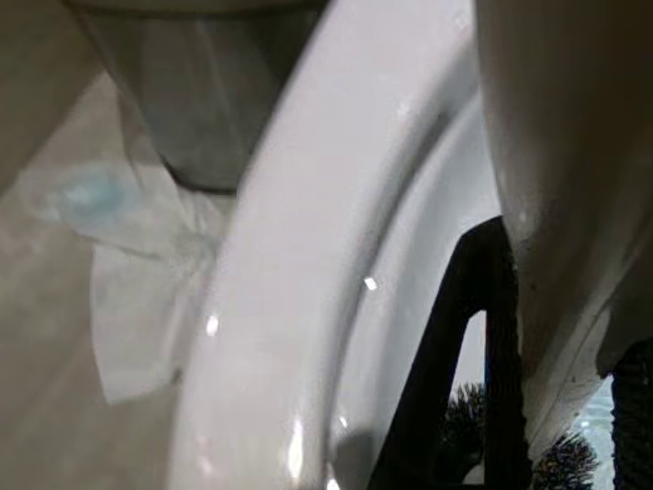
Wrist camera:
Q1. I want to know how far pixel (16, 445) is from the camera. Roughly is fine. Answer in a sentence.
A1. The estimated depth of pixel (16, 445) from the camera is 0.67 m.

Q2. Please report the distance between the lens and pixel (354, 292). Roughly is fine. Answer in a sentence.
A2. In this image, the depth of pixel (354, 292) is roughly 0.27 m.

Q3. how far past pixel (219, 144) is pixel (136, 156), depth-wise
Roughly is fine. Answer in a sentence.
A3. Taking pixel (219, 144) as the reference, pixel (136, 156) is farther away by 0.11 m.

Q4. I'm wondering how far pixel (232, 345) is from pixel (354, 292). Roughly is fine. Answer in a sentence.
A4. The real-world distance between pixel (354, 292) and pixel (232, 345) is approximately 0.04 m.

